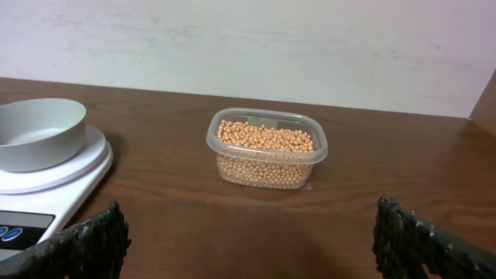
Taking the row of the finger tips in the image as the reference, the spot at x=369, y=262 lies below it.
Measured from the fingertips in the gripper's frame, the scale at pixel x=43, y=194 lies 0.23 m to the left, 0.10 m down and 0.15 m forward.
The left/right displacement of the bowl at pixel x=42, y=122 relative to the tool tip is 0.28 m to the left.
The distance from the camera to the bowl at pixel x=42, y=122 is 0.34 m.
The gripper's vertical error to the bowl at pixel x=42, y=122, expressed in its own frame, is 0.05 m down.
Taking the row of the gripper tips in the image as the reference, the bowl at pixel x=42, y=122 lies above it.
